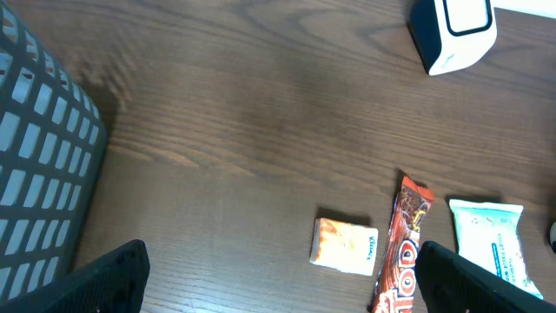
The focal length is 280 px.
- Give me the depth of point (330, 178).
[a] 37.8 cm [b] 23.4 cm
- a
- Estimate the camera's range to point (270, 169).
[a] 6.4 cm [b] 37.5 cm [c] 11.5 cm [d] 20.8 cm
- b
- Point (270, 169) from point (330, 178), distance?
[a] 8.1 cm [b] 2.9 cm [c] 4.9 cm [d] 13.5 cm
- a
